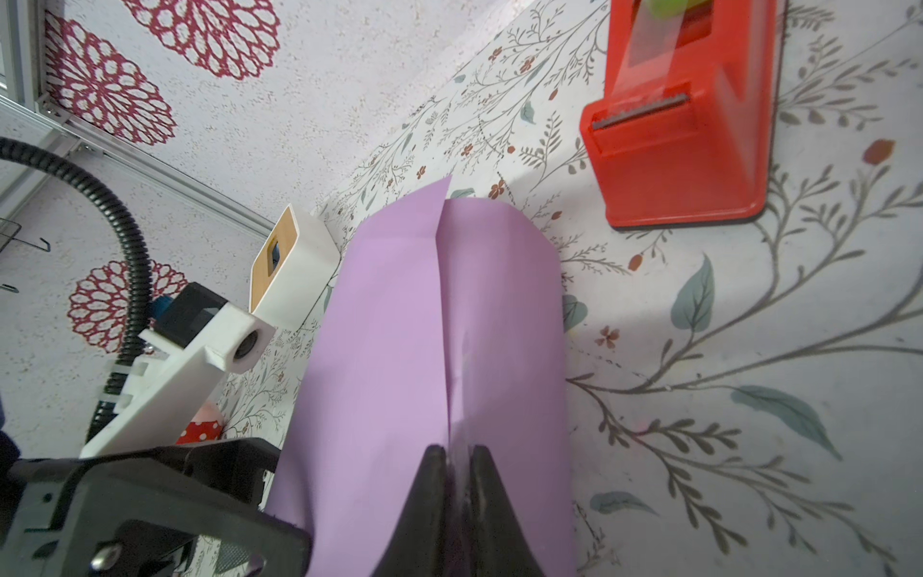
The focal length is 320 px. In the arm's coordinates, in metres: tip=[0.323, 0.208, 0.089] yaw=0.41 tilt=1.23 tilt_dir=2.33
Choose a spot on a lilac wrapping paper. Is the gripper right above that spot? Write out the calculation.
Lilac wrapping paper: at (437, 363)
Where the gripper would land: (459, 466)
Gap right in the image ≈ -0.006 m
Gap up in the image ≈ 0.030 m
Image right, in the arm's axes = (cos(yaw), sin(yaw)) = (cos(0.41), sin(0.41)) = (0.917, 0.399)
Image up, in the arm's axes = (-sin(yaw), cos(yaw)) = (-0.399, 0.917)
Move = gap right × image right + gap up × image up = -0.006 × (0.917, 0.399) + 0.030 × (-0.399, 0.917) = (-0.017, 0.025) m
Target = tip + move = (0.323, 0.208) + (-0.017, 0.025) = (0.306, 0.233) m
Distance to move = √((-0.017)² + 0.025²) = 0.030 m
Lined up (within 0.02 m)? 0.030 ≥ 0.02, so no
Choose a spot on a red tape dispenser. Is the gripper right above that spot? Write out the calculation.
Red tape dispenser: at (678, 131)
Where the gripper would land: (459, 466)
Gap right in the image ≈ 0.085 m
Gap up in the image ≈ 0.092 m
Image right, in the arm's axes = (cos(yaw), sin(yaw)) = (cos(0.41), sin(0.41)) = (0.917, 0.399)
Image up, in the arm's axes = (-sin(yaw), cos(yaw)) = (-0.399, 0.917)
Move = gap right × image right + gap up × image up = 0.085 × (0.917, 0.399) + 0.092 × (-0.399, 0.917) = (0.041, 0.118) m
Target = tip + move = (0.323, 0.208) + (0.041, 0.118) = (0.364, 0.326) m
Distance to move = √(0.041² + 0.118²) = 0.125 m
Lined up (within 0.02 m)? 0.125 ≥ 0.02, so no
